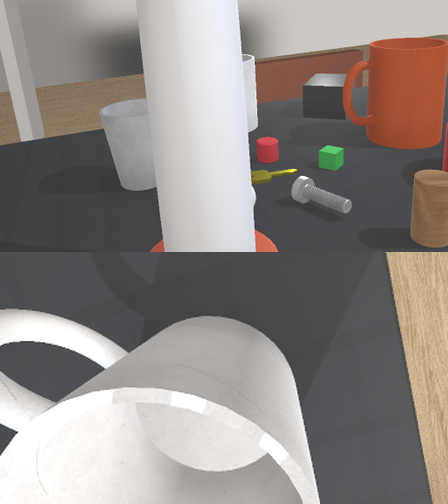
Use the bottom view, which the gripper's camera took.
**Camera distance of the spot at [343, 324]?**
About 15.5 centimetres.

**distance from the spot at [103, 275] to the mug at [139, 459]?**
About 7.7 centimetres.

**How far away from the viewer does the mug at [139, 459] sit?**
About 16.1 centimetres.

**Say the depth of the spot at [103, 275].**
About 16.0 centimetres.

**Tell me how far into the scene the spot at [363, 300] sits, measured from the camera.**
About 15.1 centimetres.

